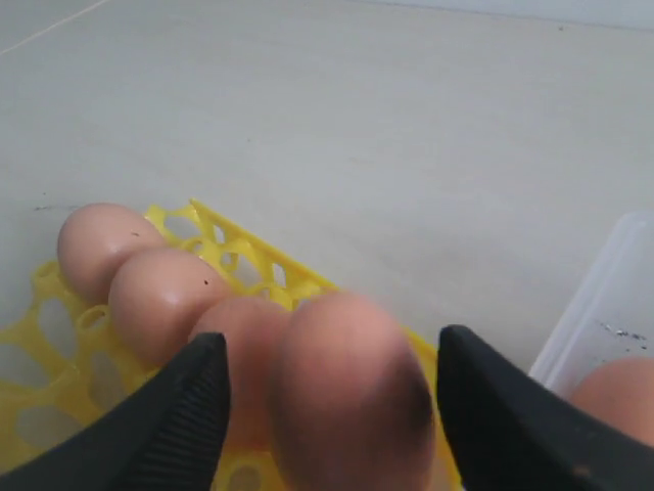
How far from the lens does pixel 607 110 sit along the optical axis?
1.010ft

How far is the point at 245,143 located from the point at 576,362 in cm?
25.3

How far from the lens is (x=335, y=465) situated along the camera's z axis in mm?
102

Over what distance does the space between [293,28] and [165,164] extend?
0.687ft

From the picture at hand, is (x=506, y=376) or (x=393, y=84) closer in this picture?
(x=506, y=376)

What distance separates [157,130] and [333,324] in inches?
13.20

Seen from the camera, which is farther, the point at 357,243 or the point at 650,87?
the point at 650,87

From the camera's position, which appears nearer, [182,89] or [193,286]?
[193,286]

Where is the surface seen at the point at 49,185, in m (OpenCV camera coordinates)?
(-0.204, -0.030, 0.376)

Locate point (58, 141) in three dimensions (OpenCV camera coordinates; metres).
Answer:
(-0.221, -0.070, 0.422)

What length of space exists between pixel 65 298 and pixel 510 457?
0.201 meters

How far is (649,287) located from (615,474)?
187 millimetres

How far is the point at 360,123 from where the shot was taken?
1.157 ft

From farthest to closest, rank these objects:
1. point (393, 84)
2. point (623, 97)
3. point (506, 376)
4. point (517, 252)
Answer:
1. point (393, 84)
2. point (623, 97)
3. point (517, 252)
4. point (506, 376)

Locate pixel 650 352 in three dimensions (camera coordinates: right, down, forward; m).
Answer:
(0.126, 0.049, 0.197)

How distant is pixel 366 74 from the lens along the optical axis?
0.399 m

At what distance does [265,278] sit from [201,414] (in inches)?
5.58

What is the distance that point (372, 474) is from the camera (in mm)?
102

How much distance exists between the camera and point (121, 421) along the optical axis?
0.079 metres

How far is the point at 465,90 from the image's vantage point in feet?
1.163

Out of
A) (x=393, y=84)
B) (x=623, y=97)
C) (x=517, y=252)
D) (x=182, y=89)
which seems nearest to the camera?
(x=517, y=252)

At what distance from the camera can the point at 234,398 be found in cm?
13.7

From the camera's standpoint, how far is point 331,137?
1.140 ft
